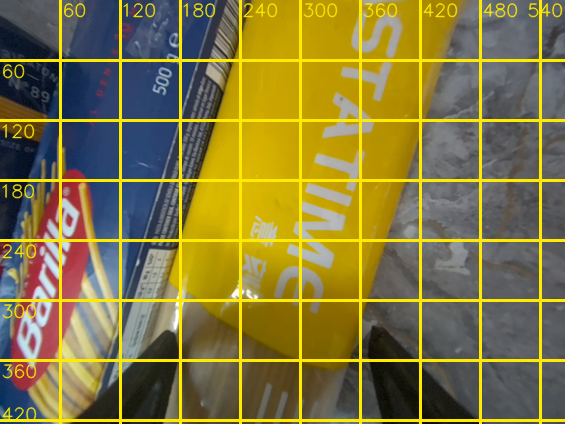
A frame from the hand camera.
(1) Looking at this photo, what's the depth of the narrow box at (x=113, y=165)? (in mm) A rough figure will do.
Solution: 86mm.
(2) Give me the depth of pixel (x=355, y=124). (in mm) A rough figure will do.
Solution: 81mm.
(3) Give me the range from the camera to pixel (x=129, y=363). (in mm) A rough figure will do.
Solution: 97mm.
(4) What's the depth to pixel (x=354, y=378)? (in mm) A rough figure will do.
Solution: 104mm.
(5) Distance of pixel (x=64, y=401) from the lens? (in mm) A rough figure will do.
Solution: 87mm.
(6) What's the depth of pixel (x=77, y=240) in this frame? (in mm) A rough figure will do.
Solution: 86mm.
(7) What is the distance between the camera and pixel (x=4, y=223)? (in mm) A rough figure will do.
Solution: 101mm.
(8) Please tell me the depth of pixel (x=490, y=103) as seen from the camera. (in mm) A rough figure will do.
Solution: 99mm.
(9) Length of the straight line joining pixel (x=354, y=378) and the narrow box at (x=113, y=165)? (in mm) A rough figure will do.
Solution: 127mm.
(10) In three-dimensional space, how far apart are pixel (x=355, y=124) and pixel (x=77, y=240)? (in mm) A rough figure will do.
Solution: 109mm.
